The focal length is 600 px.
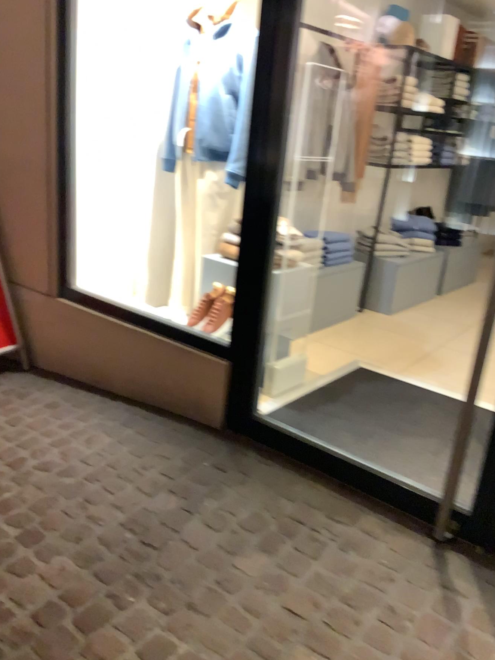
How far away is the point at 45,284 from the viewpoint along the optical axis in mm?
3220

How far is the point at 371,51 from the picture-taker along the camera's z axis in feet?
12.2

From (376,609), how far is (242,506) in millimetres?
588

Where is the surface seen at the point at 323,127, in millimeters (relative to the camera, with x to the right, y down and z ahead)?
(444, -1183, 3469)

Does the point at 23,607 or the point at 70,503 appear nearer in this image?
the point at 23,607

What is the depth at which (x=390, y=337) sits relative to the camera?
402cm

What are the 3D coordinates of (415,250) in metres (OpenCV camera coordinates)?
(1.26, -0.59, 4.46)

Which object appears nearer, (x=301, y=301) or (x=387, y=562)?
(x=387, y=562)

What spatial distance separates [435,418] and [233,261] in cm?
129

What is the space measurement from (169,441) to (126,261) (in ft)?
3.96

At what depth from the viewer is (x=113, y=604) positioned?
1725 mm

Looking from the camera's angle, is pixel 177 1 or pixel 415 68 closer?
pixel 177 1

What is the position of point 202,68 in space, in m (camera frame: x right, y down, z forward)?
(-0.21, -1.23, 2.80)

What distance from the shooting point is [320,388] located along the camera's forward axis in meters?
3.29

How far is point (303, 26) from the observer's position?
3395mm

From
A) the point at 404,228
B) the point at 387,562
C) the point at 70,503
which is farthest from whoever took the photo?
the point at 404,228

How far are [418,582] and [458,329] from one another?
275cm

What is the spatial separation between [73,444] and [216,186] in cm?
142

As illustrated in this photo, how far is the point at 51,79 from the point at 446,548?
263cm

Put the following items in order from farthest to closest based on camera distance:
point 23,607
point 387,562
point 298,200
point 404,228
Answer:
point 404,228
point 298,200
point 387,562
point 23,607

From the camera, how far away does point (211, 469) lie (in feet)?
7.69

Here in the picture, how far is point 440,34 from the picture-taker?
13.3 feet

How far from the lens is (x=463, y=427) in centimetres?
227
